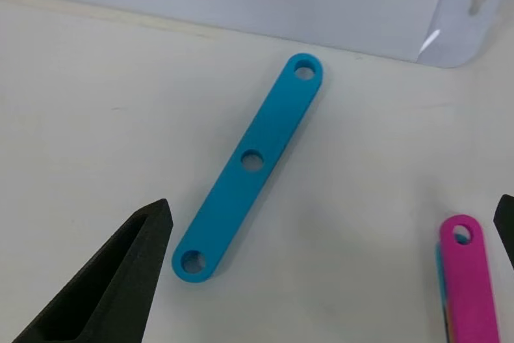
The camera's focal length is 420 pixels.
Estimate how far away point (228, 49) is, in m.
0.211
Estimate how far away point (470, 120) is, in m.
0.222
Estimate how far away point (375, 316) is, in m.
0.192
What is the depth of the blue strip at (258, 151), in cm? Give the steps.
Physical size ≈ 12.2 cm
Edge pixels: (183, 279), (315, 58)
Size in the image = √((315 − 183)² + (279 − 58)²) = 257 px
Distance = focal length × physical size / size in the image = 420 × 12.2 / 257 = 19.9 cm
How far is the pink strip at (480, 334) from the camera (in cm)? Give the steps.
Physical size ≈ 2.1 cm
Edge pixels: (452, 338), (498, 332)
Size in the image = √((498 − 452)² + (338 − 332)²) = 46 px
Distance = focal length × physical size / size in the image = 420 × 2.1 / 46 = 19.2 cm
